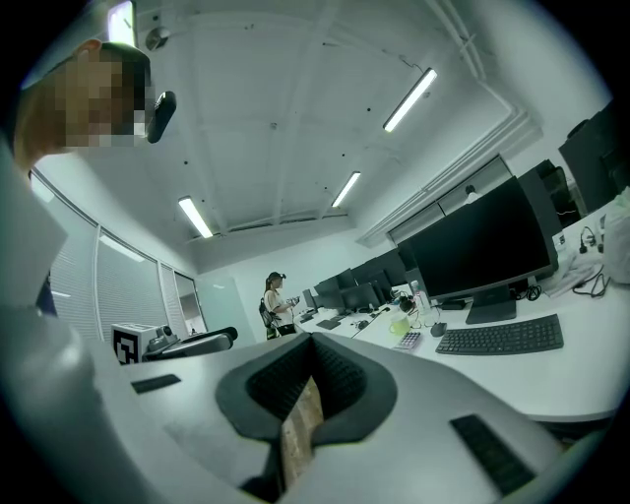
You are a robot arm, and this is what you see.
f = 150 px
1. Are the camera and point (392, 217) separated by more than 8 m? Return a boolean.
False
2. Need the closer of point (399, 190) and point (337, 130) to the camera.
Point (337, 130)
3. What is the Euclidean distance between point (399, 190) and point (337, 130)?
Approximately 2.12 m
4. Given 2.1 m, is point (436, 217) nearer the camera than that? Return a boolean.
False
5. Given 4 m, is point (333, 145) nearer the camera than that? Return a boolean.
True
